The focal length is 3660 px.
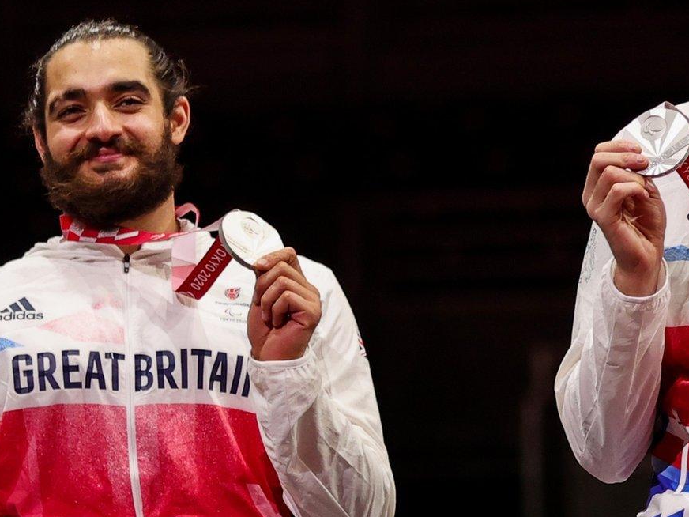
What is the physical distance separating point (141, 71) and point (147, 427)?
2.58 ft

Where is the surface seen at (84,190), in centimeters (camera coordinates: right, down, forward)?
(-48, -12, 671)

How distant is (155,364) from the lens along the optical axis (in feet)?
21.3

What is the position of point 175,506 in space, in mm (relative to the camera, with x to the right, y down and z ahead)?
(-292, 427, 6329)

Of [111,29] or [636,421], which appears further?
[111,29]

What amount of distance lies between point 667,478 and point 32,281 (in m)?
1.37

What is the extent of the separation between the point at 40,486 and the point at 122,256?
567mm

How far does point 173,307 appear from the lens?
661cm

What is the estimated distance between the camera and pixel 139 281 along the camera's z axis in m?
6.67

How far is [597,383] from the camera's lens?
19.0 ft

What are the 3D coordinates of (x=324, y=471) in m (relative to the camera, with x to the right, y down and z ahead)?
(-0.03, 0.35, 6.10)

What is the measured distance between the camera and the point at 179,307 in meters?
6.61

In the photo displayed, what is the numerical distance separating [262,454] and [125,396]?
0.26m

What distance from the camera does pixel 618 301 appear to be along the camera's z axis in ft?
18.5

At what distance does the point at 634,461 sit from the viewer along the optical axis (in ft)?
19.9

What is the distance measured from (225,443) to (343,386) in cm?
28

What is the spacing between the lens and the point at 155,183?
6.78 metres

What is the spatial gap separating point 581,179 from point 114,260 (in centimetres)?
1025

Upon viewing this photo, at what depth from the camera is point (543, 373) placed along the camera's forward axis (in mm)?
12711
